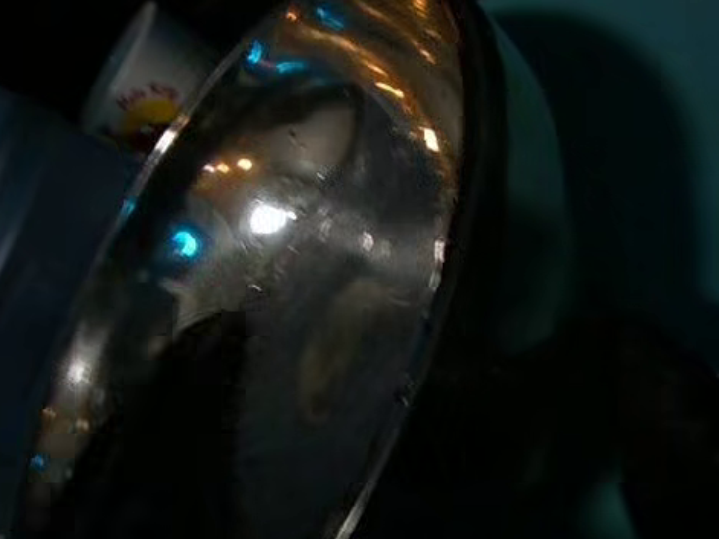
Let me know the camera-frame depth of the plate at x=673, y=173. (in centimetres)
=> Looks like 12.3 cm.
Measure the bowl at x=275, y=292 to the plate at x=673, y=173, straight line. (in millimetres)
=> 110 mm or so.
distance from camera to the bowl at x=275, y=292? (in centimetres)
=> Around 18.5 cm.
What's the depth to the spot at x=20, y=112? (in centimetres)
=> About 31.4 cm from the camera.
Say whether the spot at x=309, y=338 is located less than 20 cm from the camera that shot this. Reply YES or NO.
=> YES
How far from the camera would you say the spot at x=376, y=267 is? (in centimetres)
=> It's roughly 16.1 cm from the lens.
